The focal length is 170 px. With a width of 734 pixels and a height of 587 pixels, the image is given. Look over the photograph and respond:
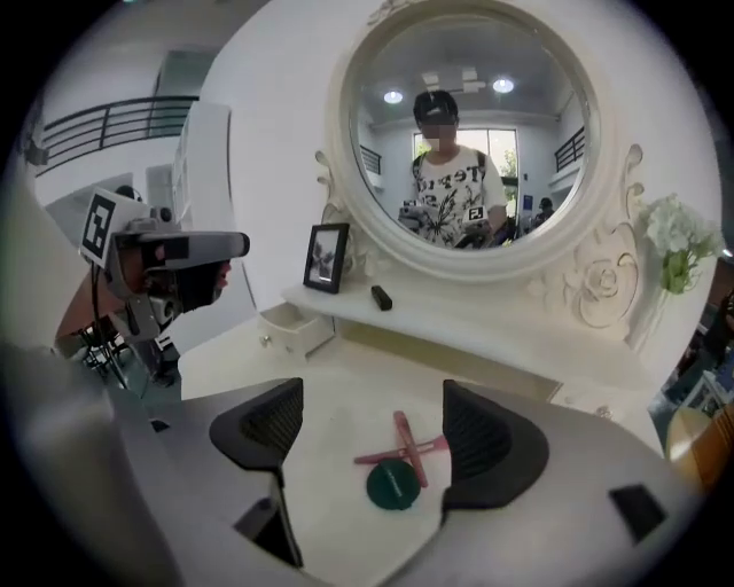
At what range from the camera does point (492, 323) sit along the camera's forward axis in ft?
0.810

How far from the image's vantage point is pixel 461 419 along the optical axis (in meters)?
0.064

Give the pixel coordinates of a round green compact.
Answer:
[392,485]

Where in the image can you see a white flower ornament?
(677, 247)

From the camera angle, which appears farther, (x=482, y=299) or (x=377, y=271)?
(x=377, y=271)

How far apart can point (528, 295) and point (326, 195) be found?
0.465m

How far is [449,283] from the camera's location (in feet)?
0.988

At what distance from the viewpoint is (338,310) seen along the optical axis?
12.19 inches

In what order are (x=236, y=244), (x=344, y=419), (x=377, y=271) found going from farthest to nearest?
(x=377, y=271) > (x=344, y=419) > (x=236, y=244)

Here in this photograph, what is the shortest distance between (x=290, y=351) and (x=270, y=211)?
630mm

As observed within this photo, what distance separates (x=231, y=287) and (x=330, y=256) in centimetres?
100.4

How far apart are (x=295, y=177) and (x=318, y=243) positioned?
0.293 m

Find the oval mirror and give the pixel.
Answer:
(476, 139)

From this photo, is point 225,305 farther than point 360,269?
Yes

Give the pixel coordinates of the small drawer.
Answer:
(301, 327)

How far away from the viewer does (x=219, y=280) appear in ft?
0.528

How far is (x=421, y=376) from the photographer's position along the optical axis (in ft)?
0.887

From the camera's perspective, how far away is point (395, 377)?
27.4 cm

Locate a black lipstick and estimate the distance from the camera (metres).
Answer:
[381, 299], 0.294 metres

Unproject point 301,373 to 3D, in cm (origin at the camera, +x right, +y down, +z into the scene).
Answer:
(-12.4, 14.1, 28.6)

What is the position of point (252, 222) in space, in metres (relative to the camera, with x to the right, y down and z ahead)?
(-0.595, -0.368, 0.748)

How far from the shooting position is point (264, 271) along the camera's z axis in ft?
2.743
